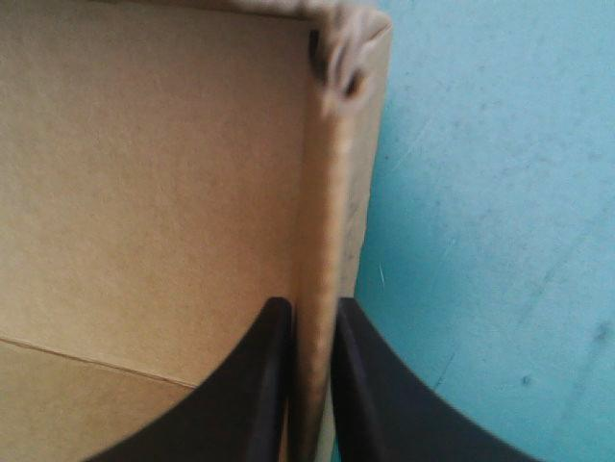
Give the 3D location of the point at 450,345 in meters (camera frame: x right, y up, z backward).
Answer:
(0.064, -0.061, -0.212)

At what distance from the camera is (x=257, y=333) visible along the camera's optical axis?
0.10 meters

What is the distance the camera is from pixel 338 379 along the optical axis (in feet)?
0.34

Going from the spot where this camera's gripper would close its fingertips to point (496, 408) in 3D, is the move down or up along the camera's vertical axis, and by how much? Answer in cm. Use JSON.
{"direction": "down", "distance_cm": 5.5}

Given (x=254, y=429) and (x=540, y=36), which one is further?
(x=540, y=36)

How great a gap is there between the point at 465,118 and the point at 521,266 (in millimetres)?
68

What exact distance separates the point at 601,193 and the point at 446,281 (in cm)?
7.2

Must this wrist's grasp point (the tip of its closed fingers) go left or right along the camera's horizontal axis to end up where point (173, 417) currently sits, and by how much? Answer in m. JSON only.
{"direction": "left", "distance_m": 0.021}

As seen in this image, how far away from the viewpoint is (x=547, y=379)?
205 mm

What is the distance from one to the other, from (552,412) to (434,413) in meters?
0.17

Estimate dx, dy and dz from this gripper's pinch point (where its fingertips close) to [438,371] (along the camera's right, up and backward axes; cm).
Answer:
(5.8, -4.0, -9.2)

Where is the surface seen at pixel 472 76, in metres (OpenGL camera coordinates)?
(0.072, 0.057, -0.207)

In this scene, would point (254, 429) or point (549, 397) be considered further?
point (549, 397)

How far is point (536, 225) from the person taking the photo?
0.669ft

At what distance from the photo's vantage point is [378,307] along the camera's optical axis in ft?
0.71

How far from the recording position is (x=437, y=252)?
21.2cm

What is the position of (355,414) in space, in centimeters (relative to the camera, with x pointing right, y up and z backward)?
(0.8, -3.5, -8.2)

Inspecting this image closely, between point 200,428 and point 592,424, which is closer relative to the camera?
point 200,428

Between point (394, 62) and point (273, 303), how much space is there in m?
0.14

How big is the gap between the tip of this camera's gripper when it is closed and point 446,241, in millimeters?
109

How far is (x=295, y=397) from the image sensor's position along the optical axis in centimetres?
10.7

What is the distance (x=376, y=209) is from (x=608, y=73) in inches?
4.32

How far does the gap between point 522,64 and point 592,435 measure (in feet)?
0.53

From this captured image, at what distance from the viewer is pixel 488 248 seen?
20.8 cm

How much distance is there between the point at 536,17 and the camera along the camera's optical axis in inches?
7.92
